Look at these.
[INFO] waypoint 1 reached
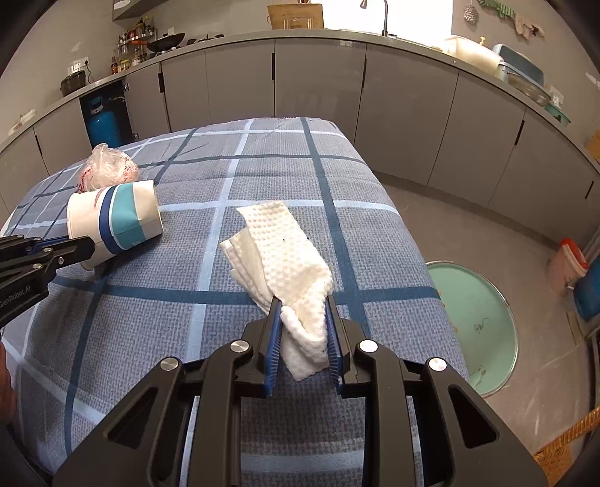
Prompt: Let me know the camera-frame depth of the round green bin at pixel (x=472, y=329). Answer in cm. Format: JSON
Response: {"estimate_cm": 31.0}

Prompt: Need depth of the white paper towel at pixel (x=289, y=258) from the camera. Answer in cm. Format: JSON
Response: {"estimate_cm": 12.5}

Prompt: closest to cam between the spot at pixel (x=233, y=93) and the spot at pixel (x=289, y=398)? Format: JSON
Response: {"estimate": "spot at pixel (x=289, y=398)"}

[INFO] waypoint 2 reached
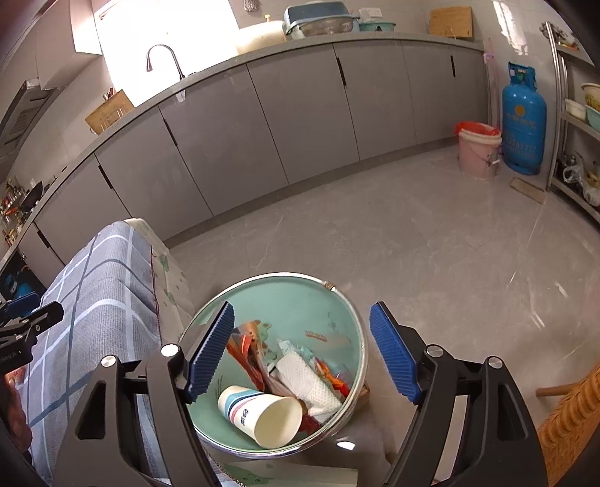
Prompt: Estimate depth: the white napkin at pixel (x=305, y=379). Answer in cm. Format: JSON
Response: {"estimate_cm": 26.6}

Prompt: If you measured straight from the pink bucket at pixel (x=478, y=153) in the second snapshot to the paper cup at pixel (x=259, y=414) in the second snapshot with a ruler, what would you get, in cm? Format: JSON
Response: {"estimate_cm": 127.4}

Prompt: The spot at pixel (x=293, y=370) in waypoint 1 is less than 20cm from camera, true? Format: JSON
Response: {"estimate": true}

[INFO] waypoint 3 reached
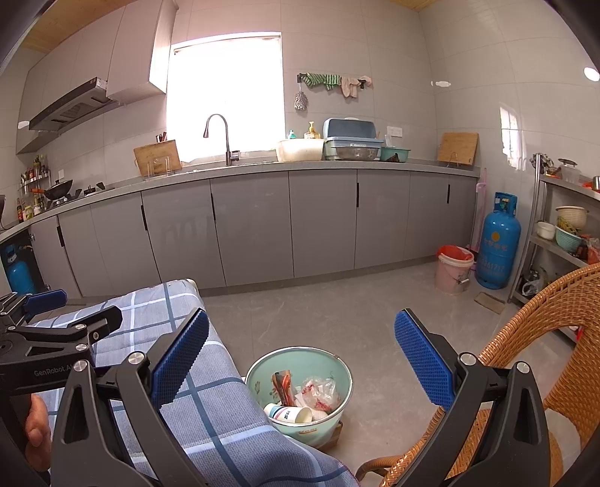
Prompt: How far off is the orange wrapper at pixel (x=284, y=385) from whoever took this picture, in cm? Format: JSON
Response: {"estimate_cm": 44.4}

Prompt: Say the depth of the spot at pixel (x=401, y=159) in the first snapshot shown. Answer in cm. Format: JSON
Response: {"estimate_cm": 102.6}

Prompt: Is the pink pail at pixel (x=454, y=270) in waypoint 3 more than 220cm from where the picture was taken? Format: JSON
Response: {"estimate": false}

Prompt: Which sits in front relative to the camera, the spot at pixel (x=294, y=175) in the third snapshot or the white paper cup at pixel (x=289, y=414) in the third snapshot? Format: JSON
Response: {"estimate": "white paper cup at pixel (x=289, y=414) in the third snapshot"}

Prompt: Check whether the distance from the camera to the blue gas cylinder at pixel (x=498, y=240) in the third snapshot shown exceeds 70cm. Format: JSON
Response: {"estimate": true}

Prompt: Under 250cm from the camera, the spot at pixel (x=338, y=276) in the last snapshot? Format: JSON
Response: {"estimate": true}

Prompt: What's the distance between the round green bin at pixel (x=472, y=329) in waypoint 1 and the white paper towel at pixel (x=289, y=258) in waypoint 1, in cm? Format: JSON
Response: {"estimate_cm": 39.3}

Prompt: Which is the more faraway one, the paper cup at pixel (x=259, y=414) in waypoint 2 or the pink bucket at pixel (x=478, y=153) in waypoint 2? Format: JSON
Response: {"estimate": "pink bucket"}

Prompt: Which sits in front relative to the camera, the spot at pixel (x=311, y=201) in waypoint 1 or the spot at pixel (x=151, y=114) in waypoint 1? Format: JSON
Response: {"estimate": "spot at pixel (x=311, y=201) in waypoint 1"}

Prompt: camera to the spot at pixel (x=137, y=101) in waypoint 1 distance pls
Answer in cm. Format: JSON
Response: {"estimate_cm": 114.1}

